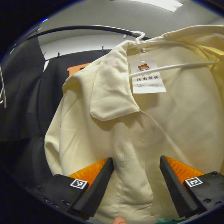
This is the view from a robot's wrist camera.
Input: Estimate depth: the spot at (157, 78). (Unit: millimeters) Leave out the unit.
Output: 143
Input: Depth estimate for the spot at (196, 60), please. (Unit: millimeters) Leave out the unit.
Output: 118
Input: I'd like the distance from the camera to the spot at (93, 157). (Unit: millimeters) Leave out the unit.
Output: 141
